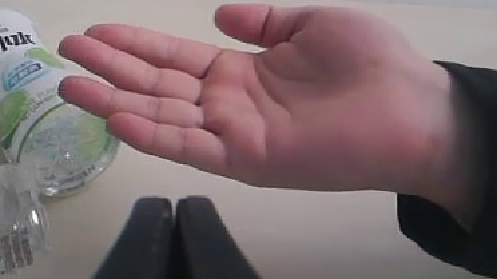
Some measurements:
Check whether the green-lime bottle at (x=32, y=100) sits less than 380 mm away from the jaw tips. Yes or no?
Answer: yes
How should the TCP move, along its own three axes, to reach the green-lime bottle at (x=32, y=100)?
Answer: left by 77 mm, down by 84 mm, forward by 252 mm
